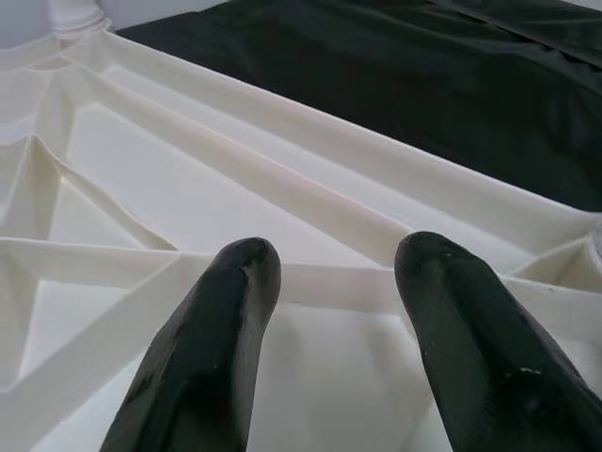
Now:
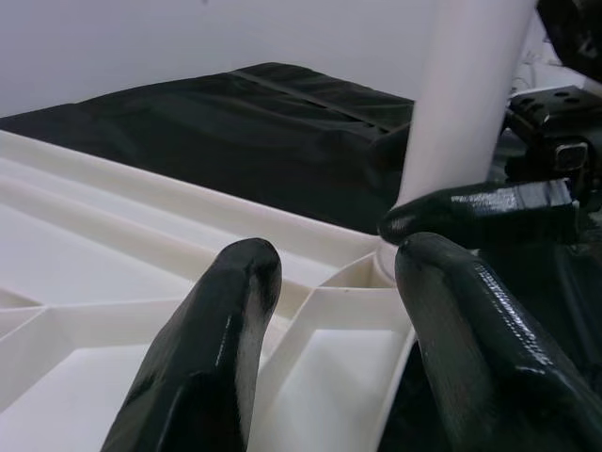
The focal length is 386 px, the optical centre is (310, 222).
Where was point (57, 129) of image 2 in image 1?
[180, 41]
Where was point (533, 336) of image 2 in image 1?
on the gripper
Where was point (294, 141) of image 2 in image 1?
[449, 67]
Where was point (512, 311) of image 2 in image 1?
on the gripper
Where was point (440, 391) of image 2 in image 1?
on the gripper
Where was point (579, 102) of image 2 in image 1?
out of view
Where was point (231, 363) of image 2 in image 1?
on the gripper
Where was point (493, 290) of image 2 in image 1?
on the gripper
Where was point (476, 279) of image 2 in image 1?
on the gripper
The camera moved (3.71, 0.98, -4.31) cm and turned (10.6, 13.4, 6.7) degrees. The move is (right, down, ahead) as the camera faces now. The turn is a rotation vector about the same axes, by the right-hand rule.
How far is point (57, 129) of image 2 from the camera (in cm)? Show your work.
Match in image 1: (180, 41)
Lens distortion: small
Without the rotation = (180, 41) rotated by (-10.6, -13.4, -6.7) degrees = (64, 129)
Shift in x = 64 − 57 = 7 px, too small to triangulate
Depth by eye ≈ 38.9 cm
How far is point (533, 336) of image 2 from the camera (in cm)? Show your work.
Match in image 1: it moves with the camera, so can't triangulate
Depth by eye ≈ 5.9 cm
